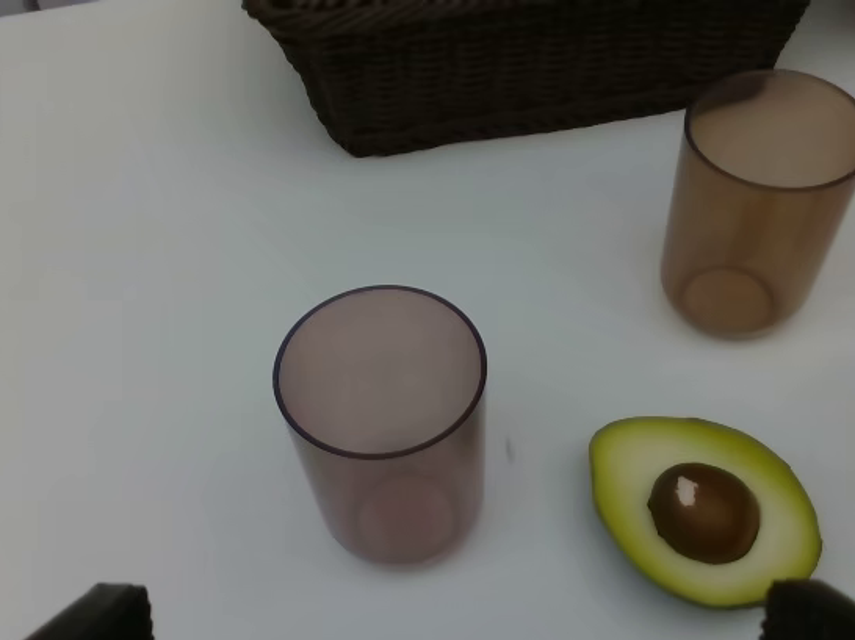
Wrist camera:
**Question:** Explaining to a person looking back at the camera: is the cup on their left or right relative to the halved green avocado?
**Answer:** right

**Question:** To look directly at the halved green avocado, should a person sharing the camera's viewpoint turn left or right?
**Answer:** right

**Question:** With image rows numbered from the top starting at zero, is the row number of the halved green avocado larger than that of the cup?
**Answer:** yes

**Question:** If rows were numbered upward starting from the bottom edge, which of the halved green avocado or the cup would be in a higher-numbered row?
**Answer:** the cup

